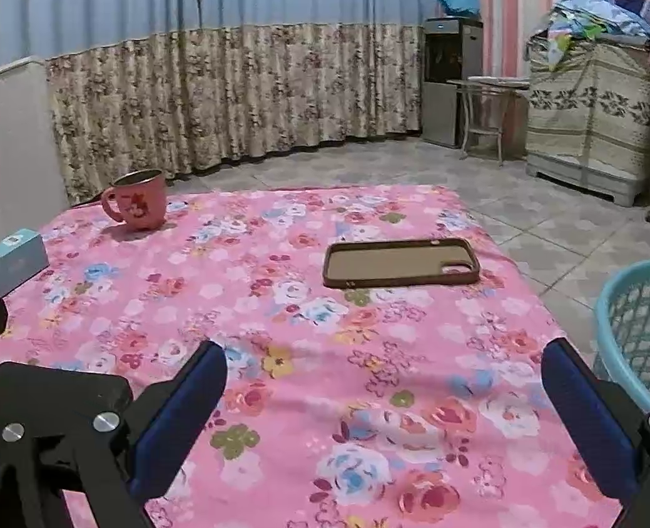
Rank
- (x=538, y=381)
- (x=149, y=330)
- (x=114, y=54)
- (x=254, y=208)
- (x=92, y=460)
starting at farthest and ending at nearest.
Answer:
(x=114, y=54)
(x=254, y=208)
(x=149, y=330)
(x=538, y=381)
(x=92, y=460)

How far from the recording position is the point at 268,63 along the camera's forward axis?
2.310m

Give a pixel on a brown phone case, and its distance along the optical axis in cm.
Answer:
(401, 261), 37.5 cm

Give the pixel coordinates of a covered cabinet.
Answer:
(587, 119)

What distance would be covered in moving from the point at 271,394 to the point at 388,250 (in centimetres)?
21.4

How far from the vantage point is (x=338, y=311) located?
320mm

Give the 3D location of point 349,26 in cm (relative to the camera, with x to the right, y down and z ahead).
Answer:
(12.7, -170.7, 241.2)

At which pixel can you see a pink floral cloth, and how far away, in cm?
(318, 319), 31.0 cm

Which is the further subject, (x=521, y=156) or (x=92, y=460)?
(x=521, y=156)

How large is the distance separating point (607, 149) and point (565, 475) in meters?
2.024

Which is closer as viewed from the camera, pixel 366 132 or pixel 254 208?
pixel 254 208

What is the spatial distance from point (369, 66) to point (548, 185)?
160.0cm

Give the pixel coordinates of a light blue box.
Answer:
[10,261]

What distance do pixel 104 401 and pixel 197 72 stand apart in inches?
91.98

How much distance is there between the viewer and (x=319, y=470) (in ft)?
0.617

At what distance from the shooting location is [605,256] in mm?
1183

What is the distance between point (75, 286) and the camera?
376 mm

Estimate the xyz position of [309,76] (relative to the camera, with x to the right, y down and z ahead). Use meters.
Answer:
(-0.141, -1.302, 2.484)

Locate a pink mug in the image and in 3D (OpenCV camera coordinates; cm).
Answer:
[138,200], at (-25.0, -7.8, 46.6)

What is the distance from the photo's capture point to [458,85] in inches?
97.12

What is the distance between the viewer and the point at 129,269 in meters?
0.401

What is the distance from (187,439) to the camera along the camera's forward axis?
0.278ft
